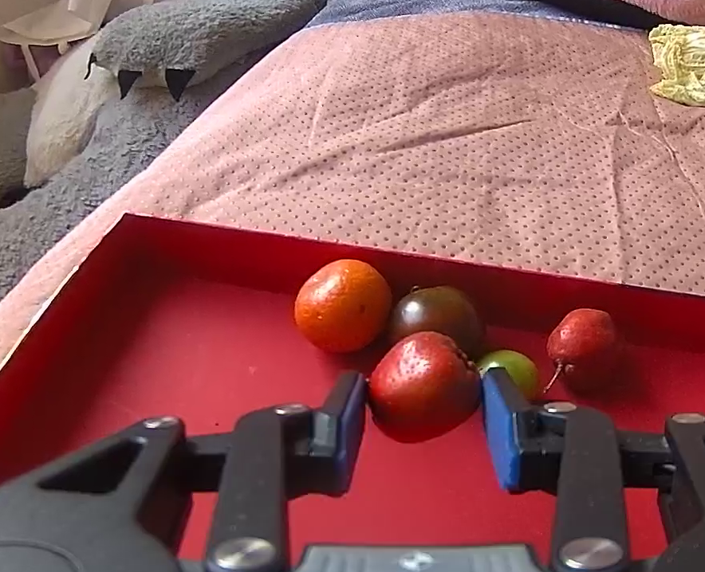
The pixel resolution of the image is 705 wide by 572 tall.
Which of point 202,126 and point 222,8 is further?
point 222,8

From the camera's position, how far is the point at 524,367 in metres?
0.220

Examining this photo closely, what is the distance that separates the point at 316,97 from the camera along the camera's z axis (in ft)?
1.324

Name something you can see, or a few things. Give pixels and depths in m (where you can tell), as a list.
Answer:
- dark tomato [441,311]: 0.231 m
- larger red fruit [423,387]: 0.139 m
- red tray [154,339]: 0.257 m
- small green fruit [510,367]

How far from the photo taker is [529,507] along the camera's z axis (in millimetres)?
200

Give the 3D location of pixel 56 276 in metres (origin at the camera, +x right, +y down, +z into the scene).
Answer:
(-0.167, -0.003, 0.305)

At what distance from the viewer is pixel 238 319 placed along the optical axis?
266mm

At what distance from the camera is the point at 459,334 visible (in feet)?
0.758

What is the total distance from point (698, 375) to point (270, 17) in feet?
2.587

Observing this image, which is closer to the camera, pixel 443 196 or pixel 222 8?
pixel 443 196

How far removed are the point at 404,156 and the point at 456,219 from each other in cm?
6.2

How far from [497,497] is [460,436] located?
1.16 inches

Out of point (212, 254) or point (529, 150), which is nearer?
point (212, 254)

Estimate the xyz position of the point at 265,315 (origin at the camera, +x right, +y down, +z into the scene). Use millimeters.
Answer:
(-40, 14, 268)

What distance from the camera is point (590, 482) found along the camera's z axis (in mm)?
76

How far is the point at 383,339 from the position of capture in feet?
0.820

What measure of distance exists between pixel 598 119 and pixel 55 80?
83.0cm

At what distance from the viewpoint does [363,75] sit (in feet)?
1.386
